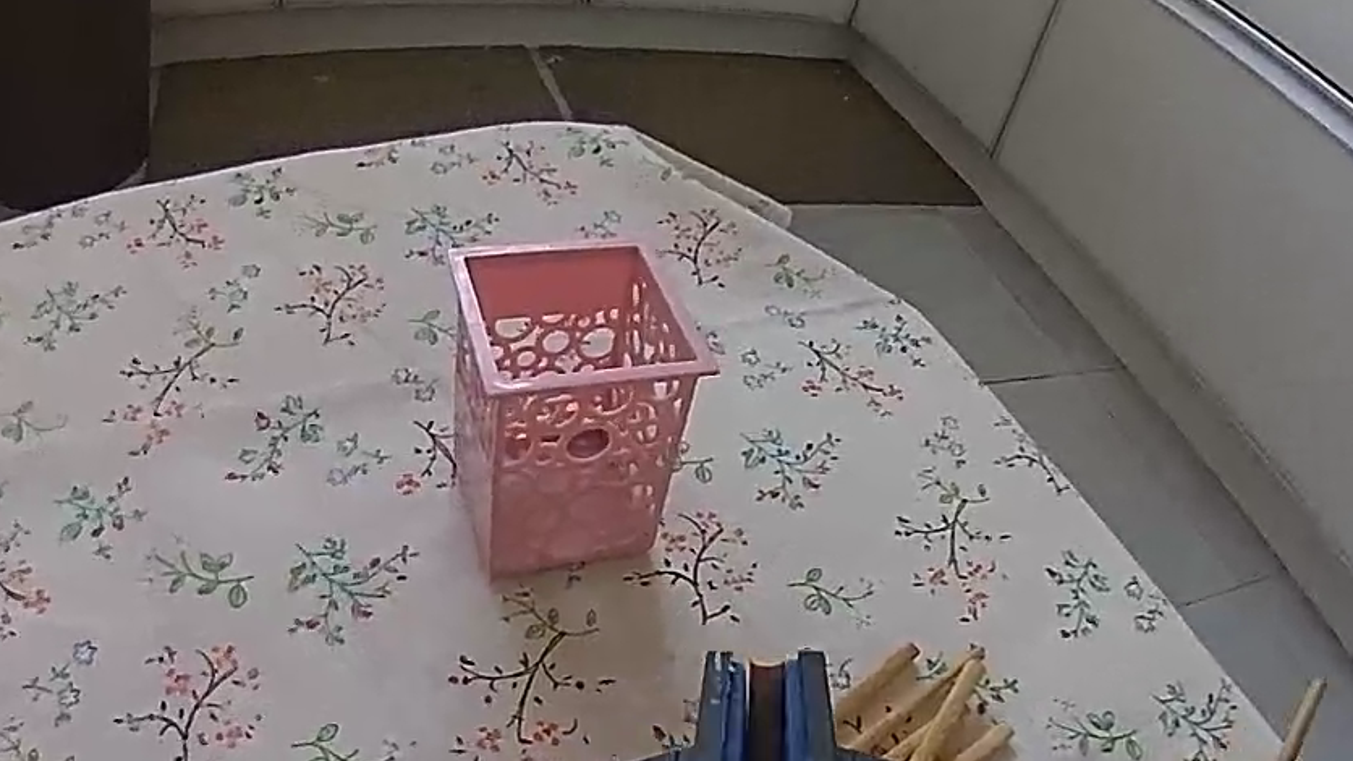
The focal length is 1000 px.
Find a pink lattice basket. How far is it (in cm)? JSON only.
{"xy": [560, 429], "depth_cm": 31.9}
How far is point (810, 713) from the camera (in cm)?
10.7
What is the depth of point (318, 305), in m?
0.44
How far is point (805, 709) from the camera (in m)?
0.11
